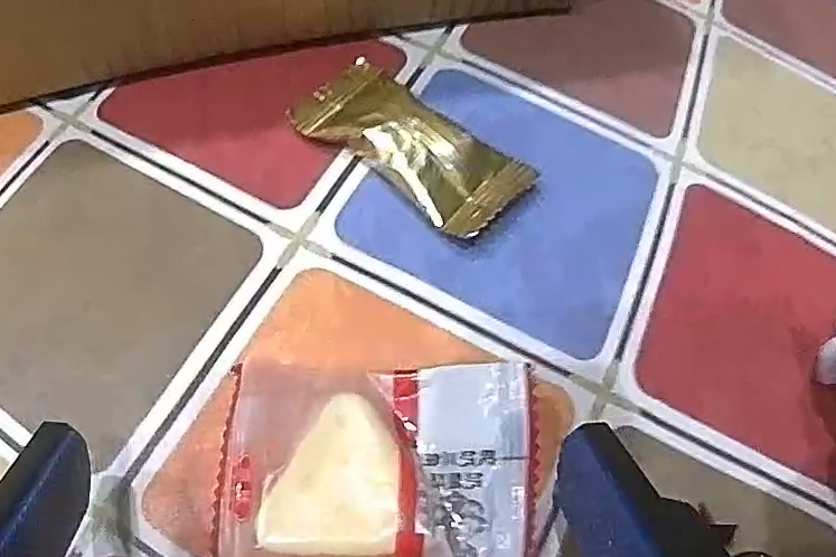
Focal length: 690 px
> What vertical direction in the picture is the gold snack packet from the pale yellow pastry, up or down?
up
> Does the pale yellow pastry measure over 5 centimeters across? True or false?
false
